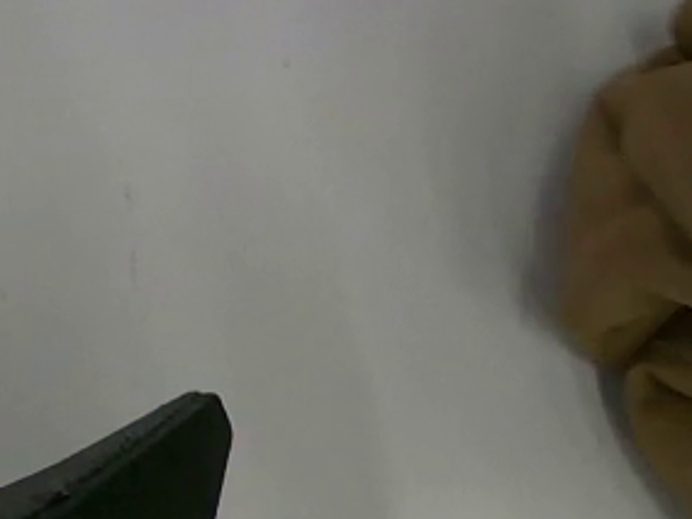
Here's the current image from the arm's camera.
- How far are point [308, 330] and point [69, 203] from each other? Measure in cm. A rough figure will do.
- 10 centimeters
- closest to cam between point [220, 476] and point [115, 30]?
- point [220, 476]
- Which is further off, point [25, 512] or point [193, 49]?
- point [193, 49]
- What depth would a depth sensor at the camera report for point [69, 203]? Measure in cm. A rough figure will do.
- 37 centimeters
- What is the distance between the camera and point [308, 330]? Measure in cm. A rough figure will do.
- 38 centimeters
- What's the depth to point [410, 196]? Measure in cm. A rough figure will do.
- 40 centimeters
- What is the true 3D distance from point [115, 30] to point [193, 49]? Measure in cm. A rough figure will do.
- 3 centimeters
